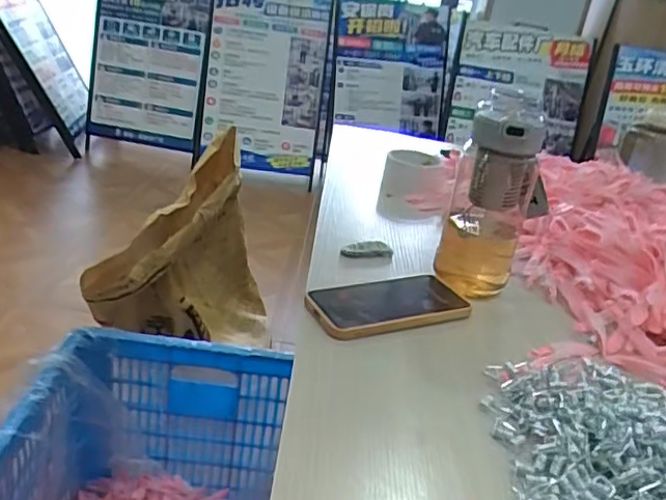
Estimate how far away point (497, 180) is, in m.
0.598
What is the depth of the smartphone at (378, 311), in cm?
59.6
